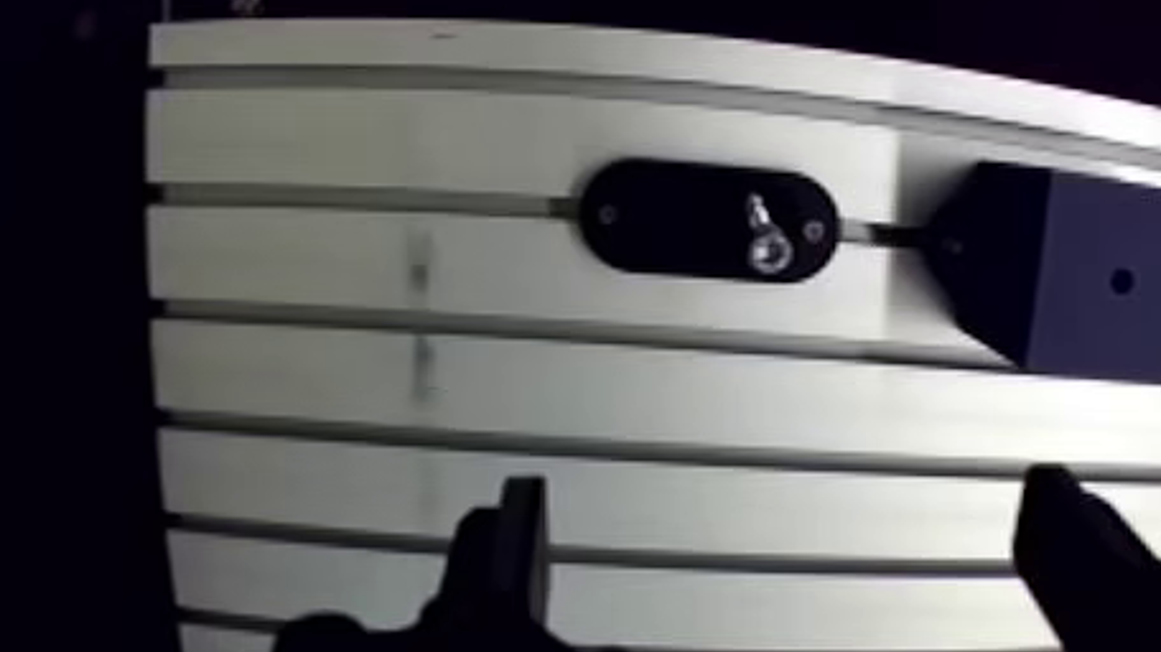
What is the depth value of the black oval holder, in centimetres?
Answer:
around 38.0 centimetres
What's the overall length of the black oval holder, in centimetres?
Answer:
around 10.6 centimetres
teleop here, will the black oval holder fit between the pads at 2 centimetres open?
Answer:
no
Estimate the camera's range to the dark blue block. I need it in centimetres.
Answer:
around 32.9 centimetres
